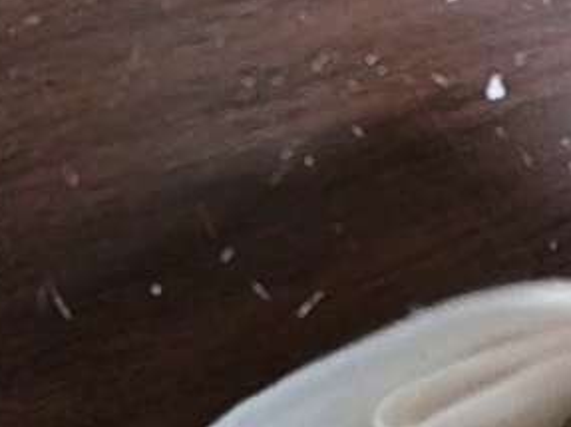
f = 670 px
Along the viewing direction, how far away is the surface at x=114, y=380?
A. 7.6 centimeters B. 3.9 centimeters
A
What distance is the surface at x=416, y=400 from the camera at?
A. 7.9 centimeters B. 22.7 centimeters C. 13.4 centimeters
A
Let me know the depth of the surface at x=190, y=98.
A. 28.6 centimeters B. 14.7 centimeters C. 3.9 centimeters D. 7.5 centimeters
D
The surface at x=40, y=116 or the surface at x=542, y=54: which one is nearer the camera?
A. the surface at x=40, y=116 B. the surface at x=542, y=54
A
